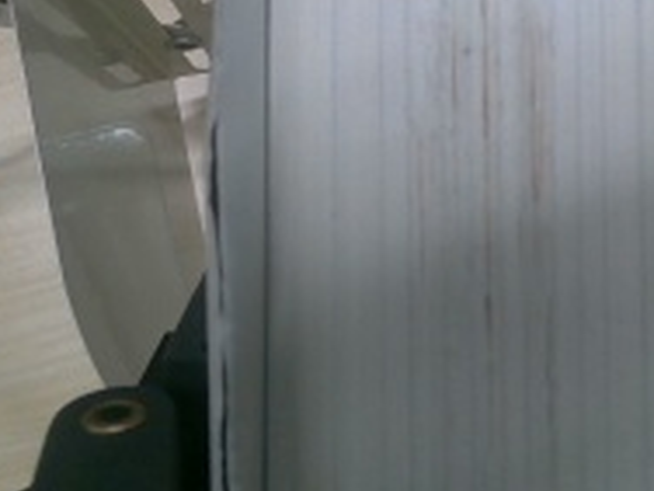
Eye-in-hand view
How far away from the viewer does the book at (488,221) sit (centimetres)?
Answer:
~6 centimetres
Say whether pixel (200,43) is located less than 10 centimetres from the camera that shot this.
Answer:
No
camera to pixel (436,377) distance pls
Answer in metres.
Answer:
~0.06 metres
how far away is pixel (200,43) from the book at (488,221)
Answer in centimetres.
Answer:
~18 centimetres
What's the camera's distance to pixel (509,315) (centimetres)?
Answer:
~6 centimetres
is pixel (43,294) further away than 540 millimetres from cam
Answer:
No
